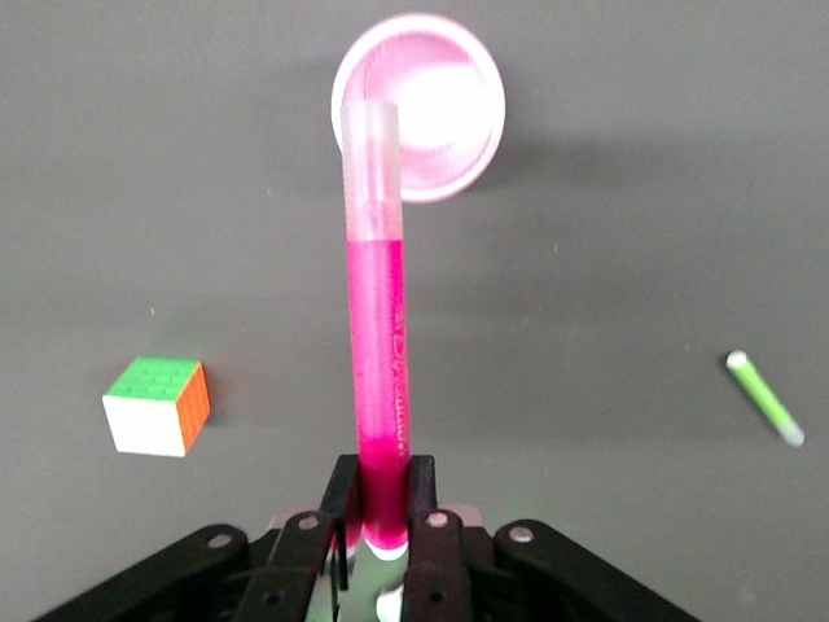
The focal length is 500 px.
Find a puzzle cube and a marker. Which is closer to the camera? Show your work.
Puzzle cube: pixel (157, 407), depth: about 41.2 cm
Marker: pixel (369, 122), depth: about 13.1 cm
Comparison: 13.1 < 41.2
Answer: marker
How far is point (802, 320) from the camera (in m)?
0.425
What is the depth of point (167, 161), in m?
0.369
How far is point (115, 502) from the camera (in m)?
0.561
